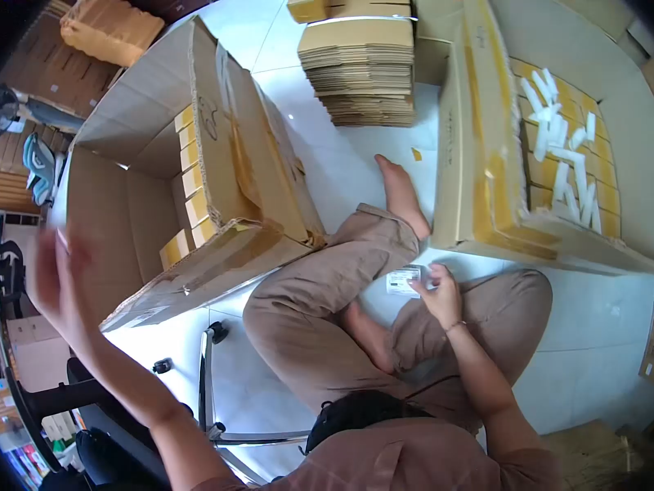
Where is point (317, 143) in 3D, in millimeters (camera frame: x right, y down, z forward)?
(-28, -275, 636)

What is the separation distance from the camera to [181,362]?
0.720m

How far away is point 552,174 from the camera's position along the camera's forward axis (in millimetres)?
313

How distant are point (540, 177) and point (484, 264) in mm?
274

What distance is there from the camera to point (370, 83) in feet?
1.383

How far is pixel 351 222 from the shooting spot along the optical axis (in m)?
0.549

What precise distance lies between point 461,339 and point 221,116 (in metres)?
0.522

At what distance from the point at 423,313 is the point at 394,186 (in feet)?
0.953

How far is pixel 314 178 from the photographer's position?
62.0 centimetres

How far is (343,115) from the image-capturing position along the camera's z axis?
0.564 meters

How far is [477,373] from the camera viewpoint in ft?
1.092

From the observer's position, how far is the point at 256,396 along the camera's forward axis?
2.123 ft

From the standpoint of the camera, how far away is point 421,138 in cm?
57.9

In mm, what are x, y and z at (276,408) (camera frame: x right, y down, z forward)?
(-157, 480, 622)

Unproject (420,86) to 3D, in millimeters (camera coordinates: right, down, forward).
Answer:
(263, -464, 586)

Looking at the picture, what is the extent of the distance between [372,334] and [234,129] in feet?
1.572
